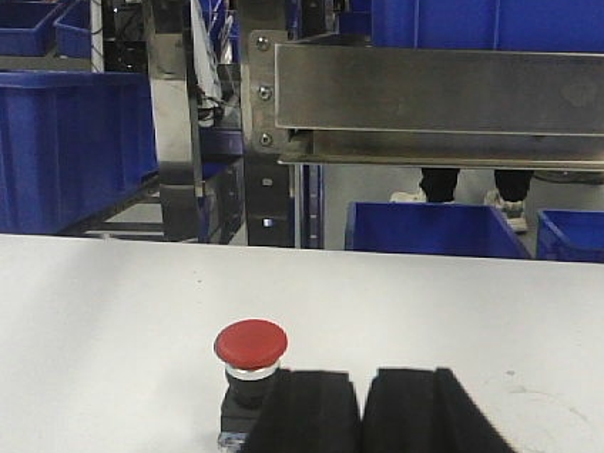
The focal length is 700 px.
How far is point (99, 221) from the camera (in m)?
0.88
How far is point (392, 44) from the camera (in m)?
0.60
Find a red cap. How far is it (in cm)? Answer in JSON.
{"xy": [248, 345], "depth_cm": 36.4}
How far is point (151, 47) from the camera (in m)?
0.69
